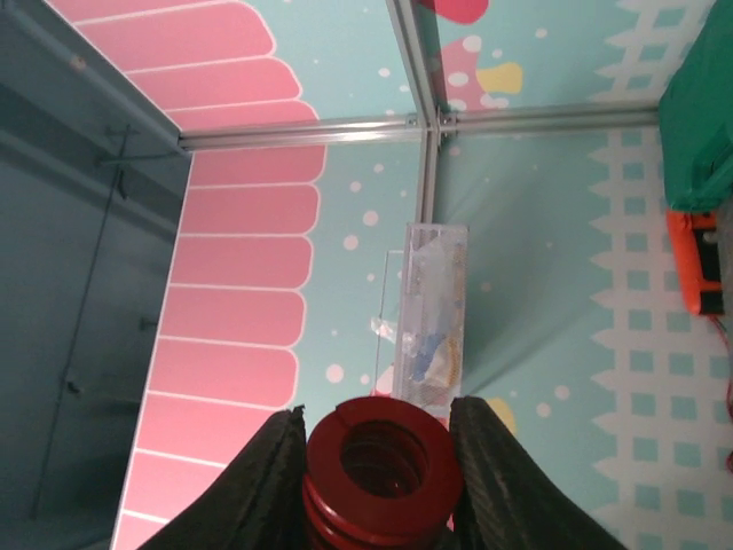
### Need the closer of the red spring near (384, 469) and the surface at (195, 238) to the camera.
The closer one is the red spring near (384, 469).

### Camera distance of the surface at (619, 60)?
Approximately 62.3cm.

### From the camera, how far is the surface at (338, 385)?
75.0cm, roughly.

